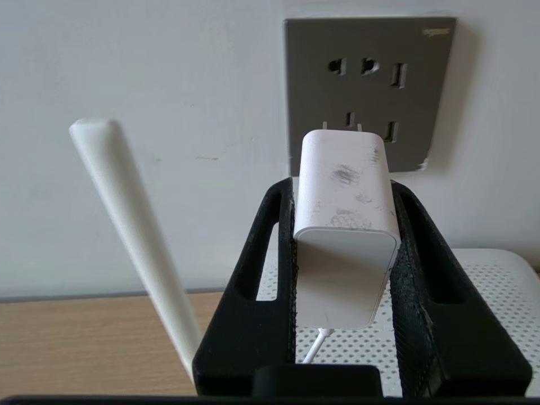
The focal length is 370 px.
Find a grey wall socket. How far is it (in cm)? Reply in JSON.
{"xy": [369, 90], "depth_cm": 19.4}
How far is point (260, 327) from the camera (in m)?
0.07
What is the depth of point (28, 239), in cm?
24.6
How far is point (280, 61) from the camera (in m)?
0.19
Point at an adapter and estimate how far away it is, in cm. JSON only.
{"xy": [345, 225], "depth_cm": 9.3}
